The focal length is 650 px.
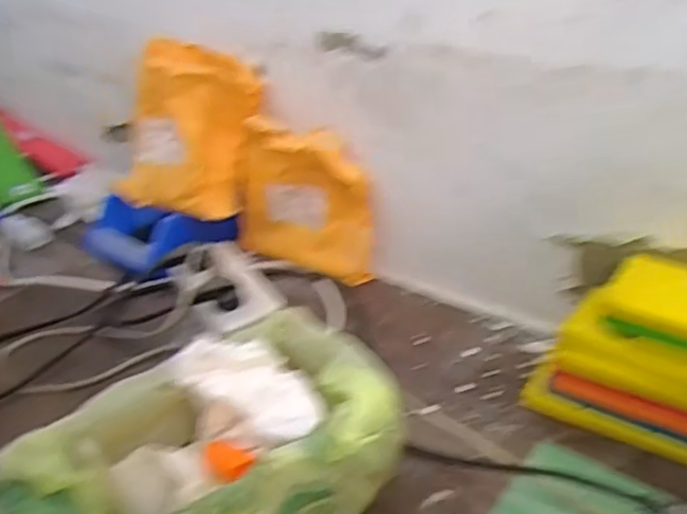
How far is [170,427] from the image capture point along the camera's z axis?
48.3 centimetres

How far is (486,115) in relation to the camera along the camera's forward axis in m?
0.565

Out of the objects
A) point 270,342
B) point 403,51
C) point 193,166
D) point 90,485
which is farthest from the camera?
point 193,166

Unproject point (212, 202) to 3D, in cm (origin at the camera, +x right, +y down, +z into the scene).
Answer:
(-15.0, -6.2, 74.8)

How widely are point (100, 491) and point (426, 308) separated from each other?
387 mm

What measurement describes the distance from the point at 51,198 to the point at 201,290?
1.314ft

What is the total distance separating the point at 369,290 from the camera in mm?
733

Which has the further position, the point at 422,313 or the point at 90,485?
the point at 422,313

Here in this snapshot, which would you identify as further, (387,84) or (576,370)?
(387,84)

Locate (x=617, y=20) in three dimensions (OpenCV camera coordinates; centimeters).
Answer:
(19.5, -16.8, 46.3)

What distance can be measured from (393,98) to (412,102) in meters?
0.022

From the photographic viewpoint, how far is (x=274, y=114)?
28.86 inches

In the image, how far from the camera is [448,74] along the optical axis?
0.572 metres

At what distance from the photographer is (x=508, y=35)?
1.683 feet

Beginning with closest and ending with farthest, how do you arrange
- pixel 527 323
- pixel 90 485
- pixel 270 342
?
pixel 90 485 < pixel 270 342 < pixel 527 323

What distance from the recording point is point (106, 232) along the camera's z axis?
0.793 m

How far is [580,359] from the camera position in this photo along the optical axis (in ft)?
1.757

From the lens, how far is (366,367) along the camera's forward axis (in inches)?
18.89

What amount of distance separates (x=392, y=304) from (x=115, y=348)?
331 millimetres

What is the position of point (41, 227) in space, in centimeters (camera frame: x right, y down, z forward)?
(-40.6, -3.9, 87.8)

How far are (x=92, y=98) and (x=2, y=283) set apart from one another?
375 mm

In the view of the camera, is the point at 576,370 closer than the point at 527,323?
Yes

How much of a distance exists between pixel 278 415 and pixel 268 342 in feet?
0.193
